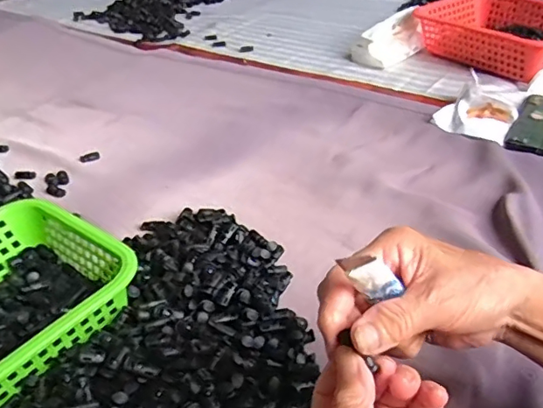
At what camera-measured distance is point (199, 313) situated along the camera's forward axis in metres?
0.477

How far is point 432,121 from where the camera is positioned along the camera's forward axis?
2.561 ft

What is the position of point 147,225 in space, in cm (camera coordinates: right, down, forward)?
(-15.2, 2.8, 67.2)

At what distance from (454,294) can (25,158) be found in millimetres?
789

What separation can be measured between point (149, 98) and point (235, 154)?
0.297 meters

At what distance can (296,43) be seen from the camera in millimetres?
1188

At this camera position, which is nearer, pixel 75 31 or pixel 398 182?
pixel 398 182

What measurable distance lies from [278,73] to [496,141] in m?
0.467

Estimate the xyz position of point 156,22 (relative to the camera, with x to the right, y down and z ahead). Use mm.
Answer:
(-297, -485, 1450)

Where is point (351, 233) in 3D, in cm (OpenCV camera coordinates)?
(9.8, 3.5, 60.5)

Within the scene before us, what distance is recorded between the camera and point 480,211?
597 millimetres

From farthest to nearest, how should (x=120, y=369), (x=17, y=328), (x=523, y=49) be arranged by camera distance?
(x=523, y=49)
(x=17, y=328)
(x=120, y=369)

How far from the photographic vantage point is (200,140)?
852mm

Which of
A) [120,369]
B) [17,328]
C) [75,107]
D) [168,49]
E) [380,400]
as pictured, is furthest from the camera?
[168,49]

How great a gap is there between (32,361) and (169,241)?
0.601ft

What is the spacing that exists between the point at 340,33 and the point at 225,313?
895 mm

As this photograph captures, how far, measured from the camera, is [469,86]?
0.819 m

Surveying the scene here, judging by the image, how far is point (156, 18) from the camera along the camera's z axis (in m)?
1.478

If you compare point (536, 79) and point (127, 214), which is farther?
point (536, 79)

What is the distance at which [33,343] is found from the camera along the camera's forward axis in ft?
1.517

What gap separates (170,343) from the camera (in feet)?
1.455

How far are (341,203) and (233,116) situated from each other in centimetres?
33.2
